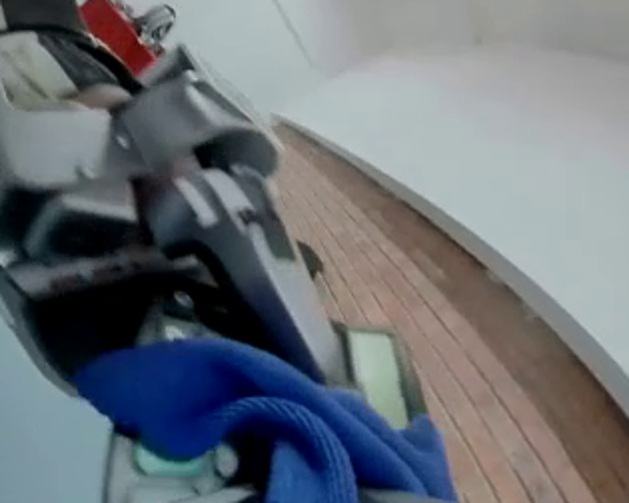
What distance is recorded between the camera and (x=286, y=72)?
3.413 meters

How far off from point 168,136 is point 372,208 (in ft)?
4.321

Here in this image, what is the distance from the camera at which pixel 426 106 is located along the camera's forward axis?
5.301ft

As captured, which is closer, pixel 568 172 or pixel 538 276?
pixel 538 276

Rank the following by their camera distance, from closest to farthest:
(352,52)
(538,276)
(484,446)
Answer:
(484,446), (538,276), (352,52)

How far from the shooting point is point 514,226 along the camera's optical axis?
2.436 ft

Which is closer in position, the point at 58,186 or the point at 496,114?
the point at 58,186

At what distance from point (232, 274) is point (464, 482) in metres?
0.668

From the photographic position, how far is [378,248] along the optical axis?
45.30 inches

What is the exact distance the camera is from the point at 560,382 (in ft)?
1.706

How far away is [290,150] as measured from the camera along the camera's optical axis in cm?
263.2

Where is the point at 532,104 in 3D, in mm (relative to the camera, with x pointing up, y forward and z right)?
(712, 1183, 952)

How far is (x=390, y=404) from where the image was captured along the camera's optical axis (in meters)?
0.141

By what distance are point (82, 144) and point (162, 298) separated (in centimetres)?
6.8

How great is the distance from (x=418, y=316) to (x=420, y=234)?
0.372 m

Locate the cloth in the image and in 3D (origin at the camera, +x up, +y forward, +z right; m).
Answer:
(288,480), at (-0.068, 0.073, -0.008)

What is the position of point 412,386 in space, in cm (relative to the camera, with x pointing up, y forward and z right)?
(-7.5, 15.4, 5.7)

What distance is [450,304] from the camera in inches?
32.23
